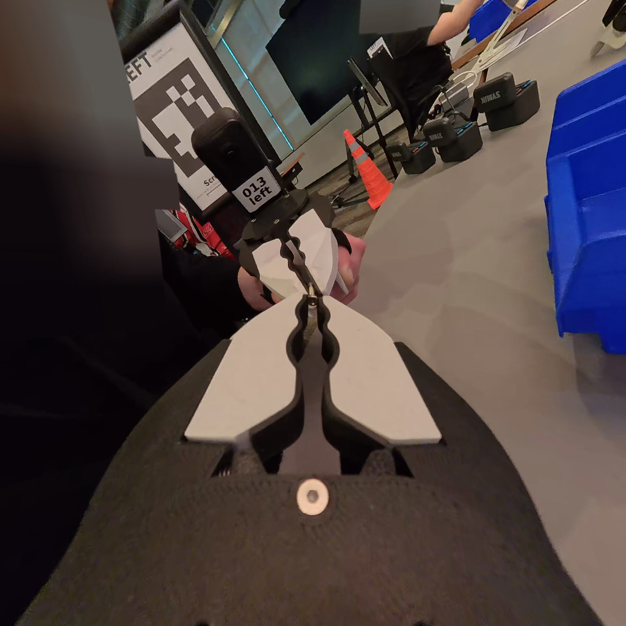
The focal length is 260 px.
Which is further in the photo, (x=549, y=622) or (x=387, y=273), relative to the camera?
(x=387, y=273)

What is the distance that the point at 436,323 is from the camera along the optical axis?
0.265 metres

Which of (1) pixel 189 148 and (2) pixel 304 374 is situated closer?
(2) pixel 304 374

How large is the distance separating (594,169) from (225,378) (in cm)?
35.9

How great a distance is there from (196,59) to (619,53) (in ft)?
2.480

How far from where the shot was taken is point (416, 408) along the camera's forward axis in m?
0.072

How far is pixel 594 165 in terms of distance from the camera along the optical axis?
0.238 meters

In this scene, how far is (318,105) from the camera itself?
3.411 m

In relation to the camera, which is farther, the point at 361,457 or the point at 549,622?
the point at 361,457

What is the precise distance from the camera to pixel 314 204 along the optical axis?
221 millimetres

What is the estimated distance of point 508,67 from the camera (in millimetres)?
789

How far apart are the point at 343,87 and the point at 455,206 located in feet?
12.406

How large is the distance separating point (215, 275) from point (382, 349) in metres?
0.341

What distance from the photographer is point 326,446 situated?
0.795ft

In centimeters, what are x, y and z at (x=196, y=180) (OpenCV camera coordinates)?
(-26.3, -29.9, 59.2)

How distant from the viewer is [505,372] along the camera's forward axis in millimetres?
195

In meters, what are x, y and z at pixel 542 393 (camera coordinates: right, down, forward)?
(0.151, 0.053, 0.173)
